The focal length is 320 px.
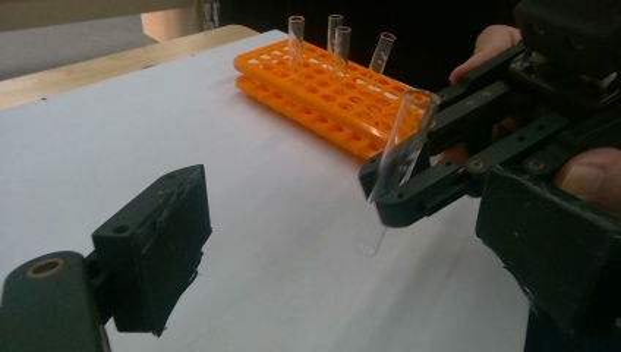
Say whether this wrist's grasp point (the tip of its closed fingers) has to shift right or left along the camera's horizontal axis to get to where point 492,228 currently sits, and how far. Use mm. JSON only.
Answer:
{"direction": "right", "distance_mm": 40}

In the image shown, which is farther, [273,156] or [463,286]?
[273,156]

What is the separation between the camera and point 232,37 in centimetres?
59.2

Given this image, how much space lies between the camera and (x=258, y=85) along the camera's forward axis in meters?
0.392

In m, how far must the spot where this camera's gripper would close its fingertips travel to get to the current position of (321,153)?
0.239

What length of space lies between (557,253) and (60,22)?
1738 millimetres

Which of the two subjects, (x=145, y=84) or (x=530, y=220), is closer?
(x=530, y=220)

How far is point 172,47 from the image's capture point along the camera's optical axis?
52.4cm

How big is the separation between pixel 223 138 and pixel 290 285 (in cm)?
18.1

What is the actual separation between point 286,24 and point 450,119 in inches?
54.13

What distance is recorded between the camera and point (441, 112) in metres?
0.174

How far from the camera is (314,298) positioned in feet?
0.742

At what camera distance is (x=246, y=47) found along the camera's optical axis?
520 mm

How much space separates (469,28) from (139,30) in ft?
6.745

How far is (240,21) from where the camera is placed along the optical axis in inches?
54.43

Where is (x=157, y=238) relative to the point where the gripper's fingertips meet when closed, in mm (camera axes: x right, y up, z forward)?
(-45, -12, -38)

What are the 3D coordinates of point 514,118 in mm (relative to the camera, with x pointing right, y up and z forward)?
(113, 32, 174)

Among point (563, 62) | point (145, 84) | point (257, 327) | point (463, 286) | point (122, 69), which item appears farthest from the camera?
point (122, 69)

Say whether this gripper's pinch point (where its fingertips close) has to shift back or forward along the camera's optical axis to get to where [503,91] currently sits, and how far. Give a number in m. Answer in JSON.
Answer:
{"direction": "forward", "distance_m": 0.054}

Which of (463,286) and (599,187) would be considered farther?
(463,286)

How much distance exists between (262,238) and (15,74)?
76.56 inches

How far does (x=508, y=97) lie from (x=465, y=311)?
0.158 m

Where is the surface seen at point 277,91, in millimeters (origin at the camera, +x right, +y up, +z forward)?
(-37, 96, 362)

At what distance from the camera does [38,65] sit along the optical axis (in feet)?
5.265

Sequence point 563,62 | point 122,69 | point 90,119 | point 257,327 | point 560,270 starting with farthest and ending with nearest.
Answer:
1. point 122,69
2. point 90,119
3. point 257,327
4. point 563,62
5. point 560,270

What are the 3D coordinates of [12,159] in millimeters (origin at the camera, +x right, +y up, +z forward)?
(-259, 15, 274)

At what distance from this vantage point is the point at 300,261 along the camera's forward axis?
0.808 ft
